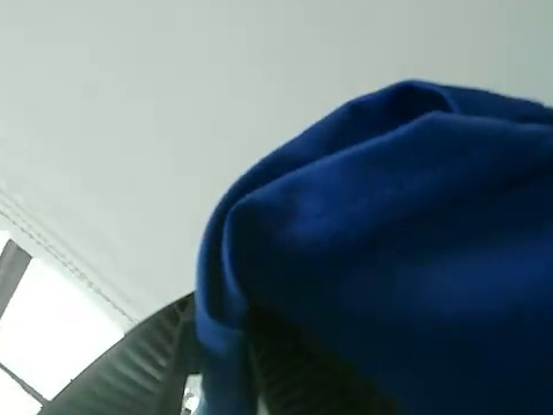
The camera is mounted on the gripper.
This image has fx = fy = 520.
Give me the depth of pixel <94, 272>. Approximately 53.7 cm.
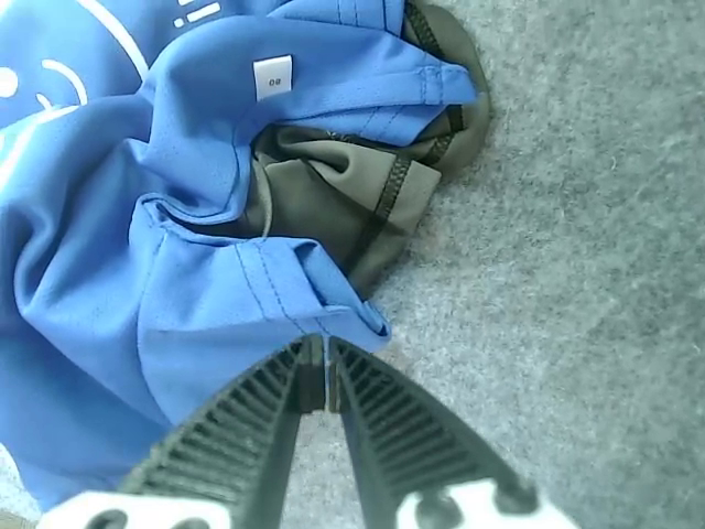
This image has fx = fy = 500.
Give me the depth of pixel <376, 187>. Approximately 18.2 cm.
